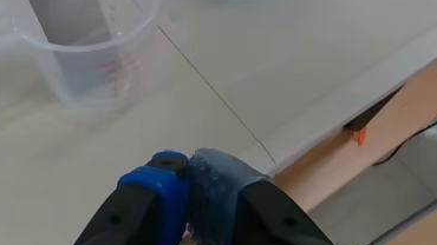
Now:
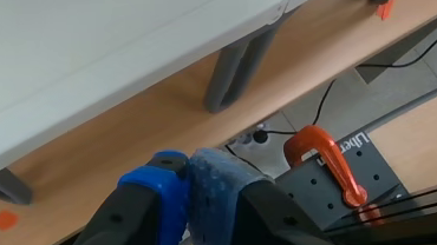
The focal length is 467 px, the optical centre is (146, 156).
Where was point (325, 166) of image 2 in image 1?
out of view
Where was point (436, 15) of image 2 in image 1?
[408, 138]
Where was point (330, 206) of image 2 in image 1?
out of view
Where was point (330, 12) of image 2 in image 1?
hidden
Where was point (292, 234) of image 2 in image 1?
on the gripper
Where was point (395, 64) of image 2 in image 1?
hidden
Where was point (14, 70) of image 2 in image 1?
out of view
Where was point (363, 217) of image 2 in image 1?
out of view
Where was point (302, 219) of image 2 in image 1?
on the gripper
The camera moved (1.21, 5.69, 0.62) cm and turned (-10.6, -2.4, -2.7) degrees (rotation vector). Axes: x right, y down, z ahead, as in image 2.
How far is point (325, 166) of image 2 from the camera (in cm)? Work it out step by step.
Same point in image 1: out of view, so can't triangulate
Depth by eye ≈ 48.1 cm
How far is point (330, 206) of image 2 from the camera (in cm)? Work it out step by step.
Same point in image 1: out of view, so can't triangulate
Depth by eye ≈ 47.7 cm
